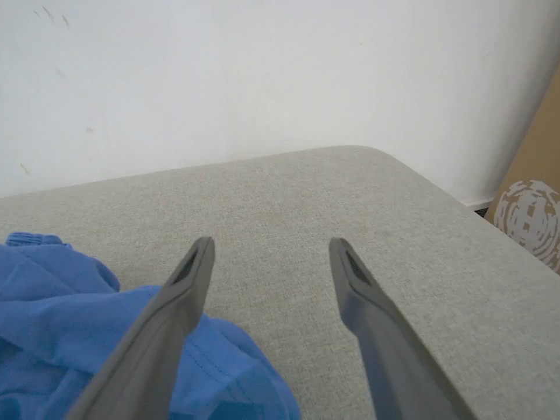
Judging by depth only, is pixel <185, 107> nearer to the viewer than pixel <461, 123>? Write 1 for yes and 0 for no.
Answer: 1
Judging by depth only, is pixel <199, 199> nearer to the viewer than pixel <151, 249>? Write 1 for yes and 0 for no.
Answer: 0
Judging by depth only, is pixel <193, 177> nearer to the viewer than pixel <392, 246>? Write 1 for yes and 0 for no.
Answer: 0
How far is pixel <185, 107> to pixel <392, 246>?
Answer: 39.0 cm
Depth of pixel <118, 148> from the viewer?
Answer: 48.2 cm
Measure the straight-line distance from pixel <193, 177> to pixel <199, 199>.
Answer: 7.1 cm
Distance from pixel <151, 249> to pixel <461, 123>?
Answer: 69.1 cm
